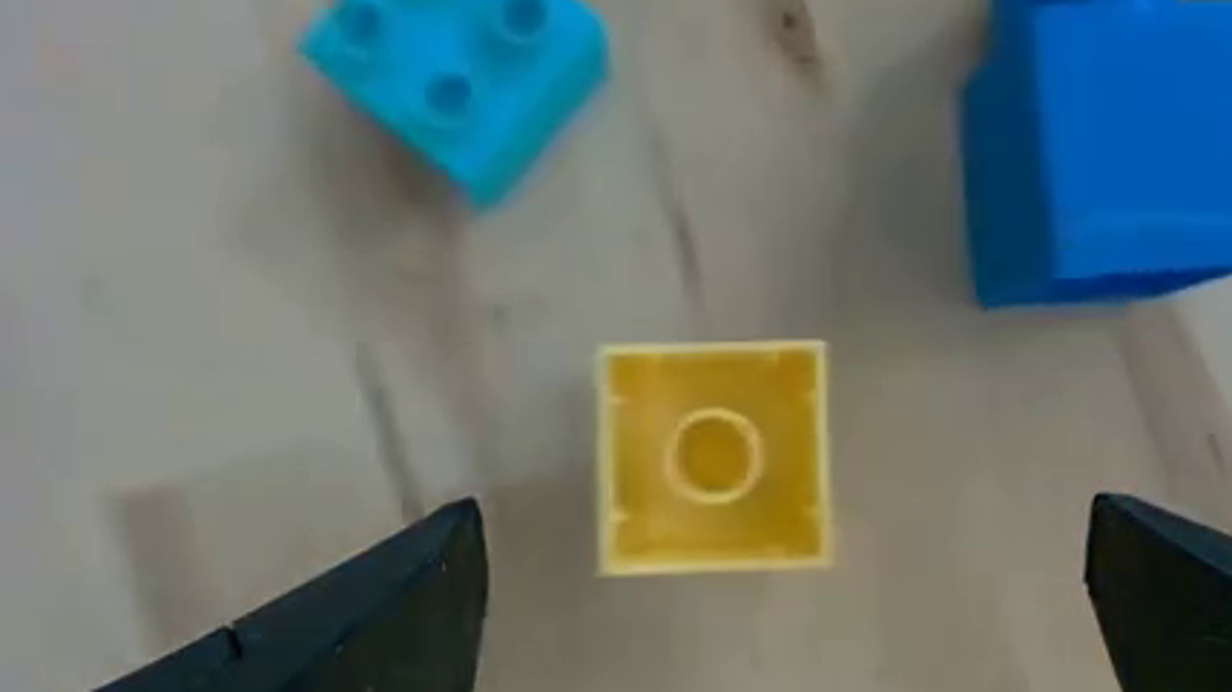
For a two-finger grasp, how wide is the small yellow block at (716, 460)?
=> About 32 mm.
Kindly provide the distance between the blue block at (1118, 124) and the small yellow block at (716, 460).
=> About 72 mm.
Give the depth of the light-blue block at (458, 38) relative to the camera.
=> About 137 mm.
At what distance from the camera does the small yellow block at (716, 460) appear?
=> About 133 mm.
